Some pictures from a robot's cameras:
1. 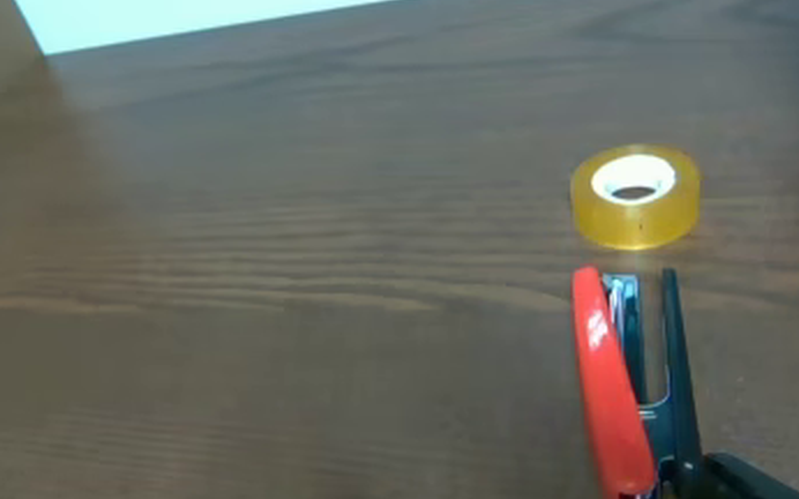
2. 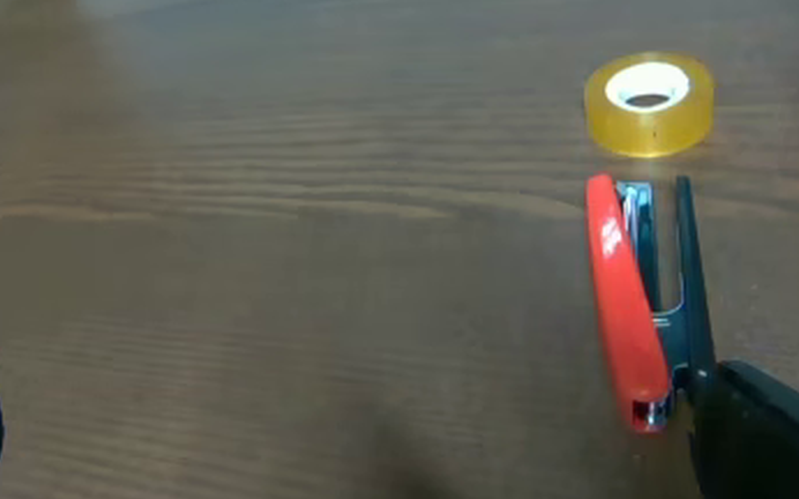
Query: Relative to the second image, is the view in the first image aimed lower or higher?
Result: Higher
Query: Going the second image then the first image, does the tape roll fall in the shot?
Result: Yes
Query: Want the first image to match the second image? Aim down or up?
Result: Down
